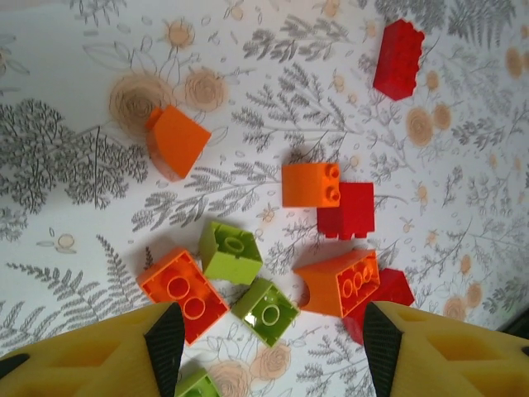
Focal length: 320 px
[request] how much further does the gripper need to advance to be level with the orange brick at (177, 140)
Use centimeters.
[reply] 10 cm
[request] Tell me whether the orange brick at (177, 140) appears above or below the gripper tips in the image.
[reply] Above
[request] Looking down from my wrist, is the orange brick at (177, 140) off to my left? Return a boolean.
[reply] True
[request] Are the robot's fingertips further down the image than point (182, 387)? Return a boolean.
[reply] False
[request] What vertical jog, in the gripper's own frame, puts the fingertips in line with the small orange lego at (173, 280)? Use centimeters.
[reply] Down by 5 cm
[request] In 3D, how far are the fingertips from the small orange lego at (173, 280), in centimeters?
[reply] 11 cm
